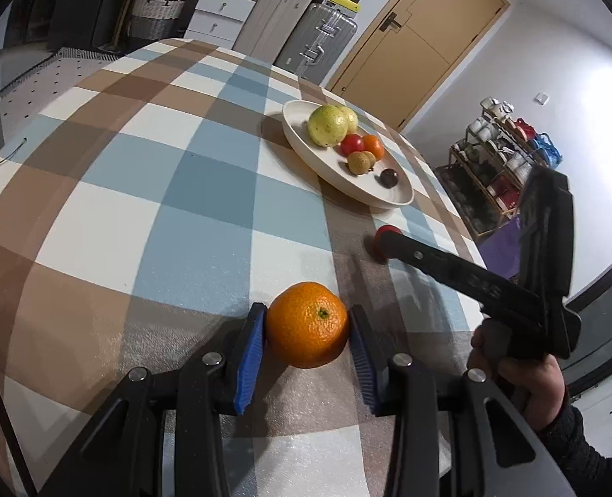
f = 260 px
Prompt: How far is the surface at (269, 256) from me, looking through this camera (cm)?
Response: 17.6 cm.

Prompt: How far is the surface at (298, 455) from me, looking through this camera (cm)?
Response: 10.5 cm.

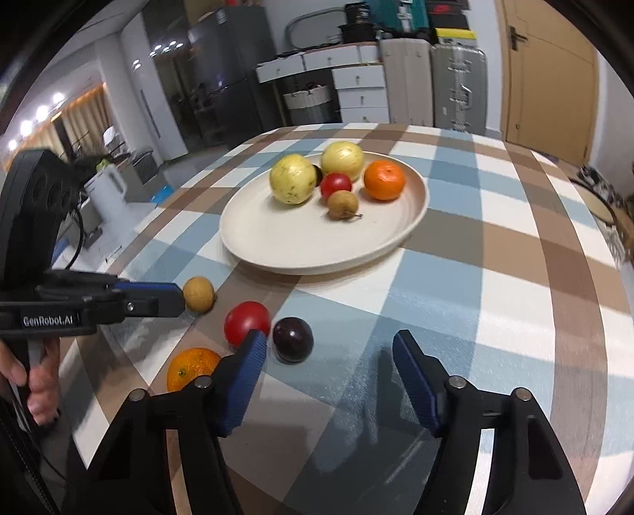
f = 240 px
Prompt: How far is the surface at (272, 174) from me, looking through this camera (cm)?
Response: 22.5 cm.

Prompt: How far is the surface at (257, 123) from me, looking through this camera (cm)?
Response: 190.3 cm.

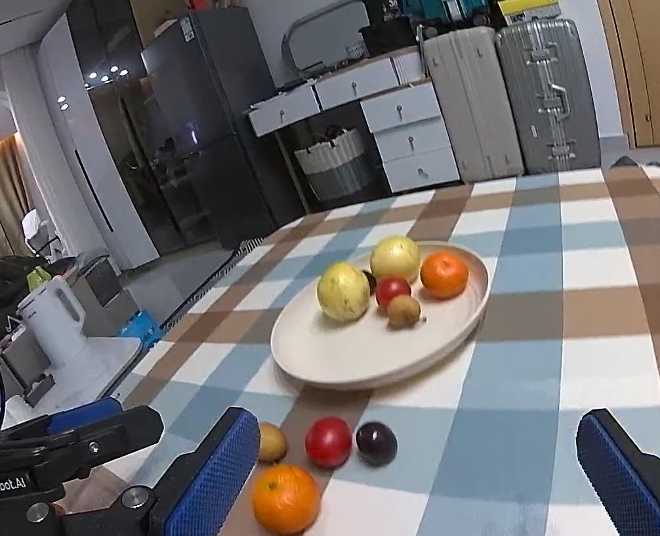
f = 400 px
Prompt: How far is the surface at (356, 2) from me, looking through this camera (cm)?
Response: 202.4 cm.

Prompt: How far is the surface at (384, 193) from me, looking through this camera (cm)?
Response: 223.2 cm.

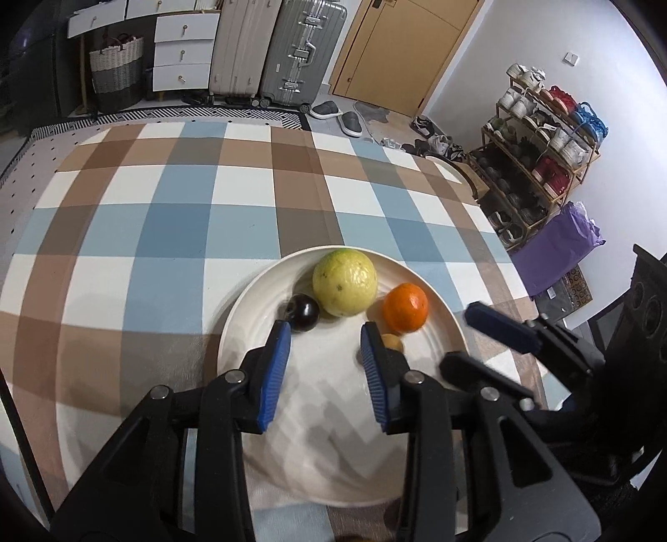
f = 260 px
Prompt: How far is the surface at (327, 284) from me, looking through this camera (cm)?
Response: 17.6 cm.

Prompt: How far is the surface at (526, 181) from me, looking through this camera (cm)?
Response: 120.6 cm.

